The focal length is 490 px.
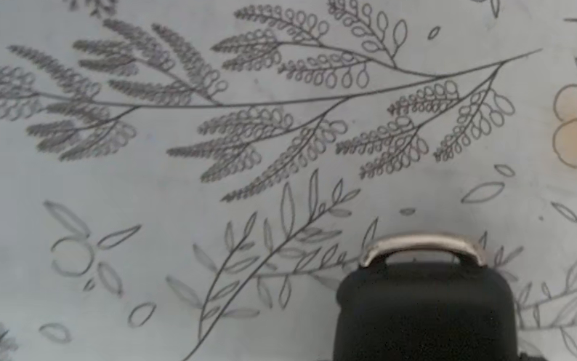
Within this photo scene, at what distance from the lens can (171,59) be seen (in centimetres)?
10.3

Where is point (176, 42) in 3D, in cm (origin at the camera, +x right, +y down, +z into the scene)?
(-2.1, -2.6, 10.2)

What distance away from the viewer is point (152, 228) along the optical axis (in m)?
0.113

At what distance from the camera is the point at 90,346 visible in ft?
0.400

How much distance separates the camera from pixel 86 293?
11.9 cm

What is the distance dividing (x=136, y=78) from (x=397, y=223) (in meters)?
0.058

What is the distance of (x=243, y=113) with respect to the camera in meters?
0.103

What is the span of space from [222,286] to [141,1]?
0.183 ft

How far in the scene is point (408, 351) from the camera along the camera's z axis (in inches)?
3.30

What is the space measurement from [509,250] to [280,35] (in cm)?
6.2

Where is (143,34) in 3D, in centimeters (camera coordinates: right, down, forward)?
(-2.7, -2.7, 10.3)

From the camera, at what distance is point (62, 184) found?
0.375 feet

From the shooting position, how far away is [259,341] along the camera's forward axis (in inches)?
4.48

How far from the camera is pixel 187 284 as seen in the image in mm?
114

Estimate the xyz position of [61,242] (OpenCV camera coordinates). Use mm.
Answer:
(-43, 10, 117)

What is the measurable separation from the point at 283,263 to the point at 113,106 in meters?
0.044

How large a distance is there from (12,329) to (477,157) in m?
0.101

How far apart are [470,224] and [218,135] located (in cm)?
5.4
